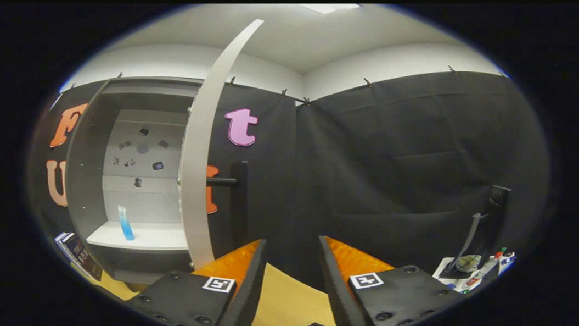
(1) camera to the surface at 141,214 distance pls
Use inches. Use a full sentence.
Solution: The camera is separated from the surface at 141,214 by 22.3 in.
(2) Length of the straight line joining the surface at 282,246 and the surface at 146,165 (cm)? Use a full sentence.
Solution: A string stretched from the surface at 282,246 to the surface at 146,165 would measure 93.7 cm.
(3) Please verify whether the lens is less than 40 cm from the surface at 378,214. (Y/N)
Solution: N
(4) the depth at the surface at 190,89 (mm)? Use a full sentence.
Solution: The depth of the surface at 190,89 is 524 mm.
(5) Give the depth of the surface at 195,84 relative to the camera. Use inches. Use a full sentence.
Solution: Seen from the camera, the surface at 195,84 lies at a depth of 21.0 in.
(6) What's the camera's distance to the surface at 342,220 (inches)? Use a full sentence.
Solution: The estimated depth of the surface at 342,220 from the camera is 33.9 in.
